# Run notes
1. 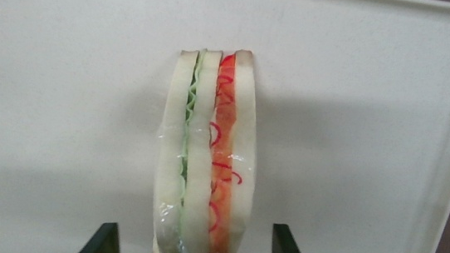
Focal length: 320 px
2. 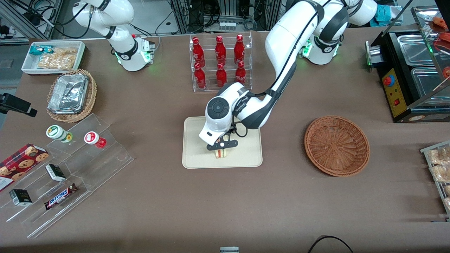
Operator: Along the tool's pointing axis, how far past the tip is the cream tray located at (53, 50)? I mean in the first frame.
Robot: roughly 5.8 centimeters
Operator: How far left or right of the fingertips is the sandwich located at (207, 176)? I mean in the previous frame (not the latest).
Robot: right by 0.6 centimeters
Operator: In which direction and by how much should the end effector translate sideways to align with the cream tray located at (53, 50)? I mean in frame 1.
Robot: left by 9.5 centimeters
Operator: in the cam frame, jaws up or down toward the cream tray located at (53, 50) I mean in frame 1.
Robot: up
